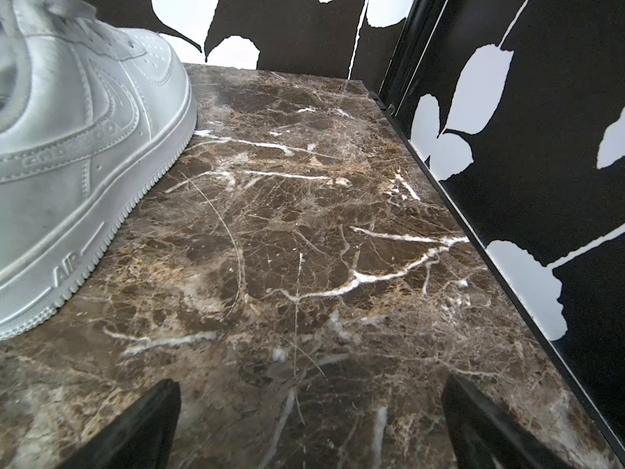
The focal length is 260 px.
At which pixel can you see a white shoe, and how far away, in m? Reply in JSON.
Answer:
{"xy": [38, 162], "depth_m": 0.116}

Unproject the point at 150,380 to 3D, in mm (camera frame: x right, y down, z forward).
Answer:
(-86, 72, 136)

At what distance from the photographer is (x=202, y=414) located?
0.132 m

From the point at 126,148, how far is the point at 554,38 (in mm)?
373

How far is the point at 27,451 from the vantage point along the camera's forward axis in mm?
110

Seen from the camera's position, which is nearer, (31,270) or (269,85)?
(31,270)

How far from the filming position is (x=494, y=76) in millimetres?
305

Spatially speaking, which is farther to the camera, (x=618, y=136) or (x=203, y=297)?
(x=618, y=136)

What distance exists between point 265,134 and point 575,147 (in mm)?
289

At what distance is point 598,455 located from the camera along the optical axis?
16.3cm

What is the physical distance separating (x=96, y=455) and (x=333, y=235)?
0.594ft

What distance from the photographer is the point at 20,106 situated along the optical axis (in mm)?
110

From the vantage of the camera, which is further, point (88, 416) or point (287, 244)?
point (287, 244)

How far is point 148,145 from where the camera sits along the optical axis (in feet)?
0.630

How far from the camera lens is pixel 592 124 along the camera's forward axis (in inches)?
9.02

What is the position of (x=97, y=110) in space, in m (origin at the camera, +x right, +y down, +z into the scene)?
(-0.122, -0.065, 0.147)

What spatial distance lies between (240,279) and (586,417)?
24.7 centimetres

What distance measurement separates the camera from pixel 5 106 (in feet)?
0.355
